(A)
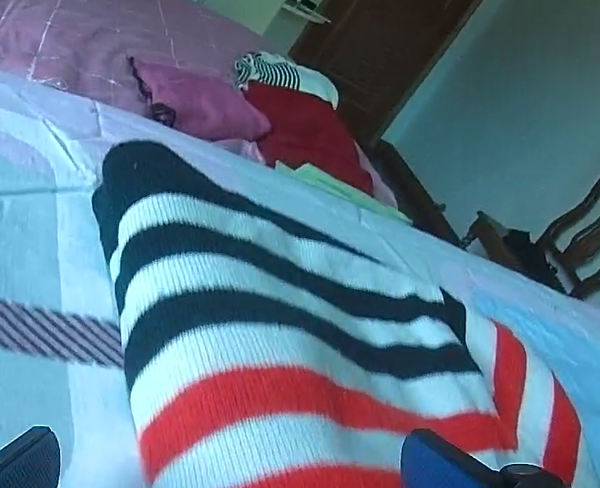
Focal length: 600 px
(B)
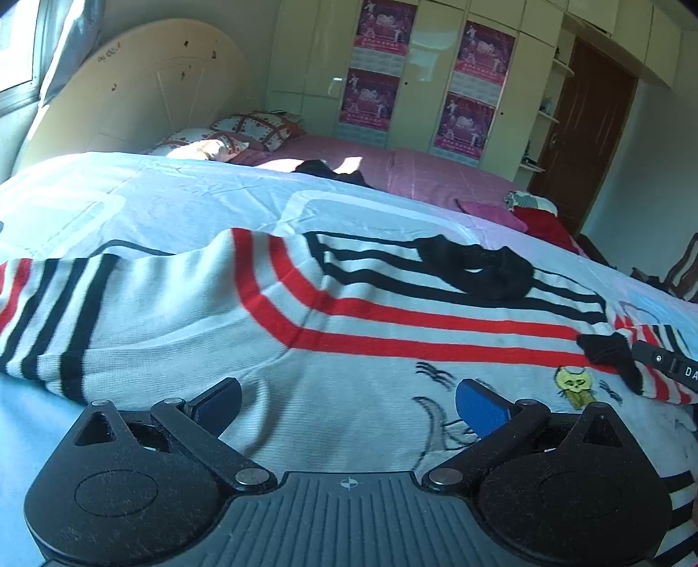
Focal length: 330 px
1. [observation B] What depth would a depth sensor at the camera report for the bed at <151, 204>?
30 centimeters
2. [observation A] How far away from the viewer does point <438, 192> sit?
328 centimeters
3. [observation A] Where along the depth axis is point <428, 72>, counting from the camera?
347 centimeters
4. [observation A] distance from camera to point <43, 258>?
24 centimeters
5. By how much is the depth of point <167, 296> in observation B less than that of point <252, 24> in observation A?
228 centimeters
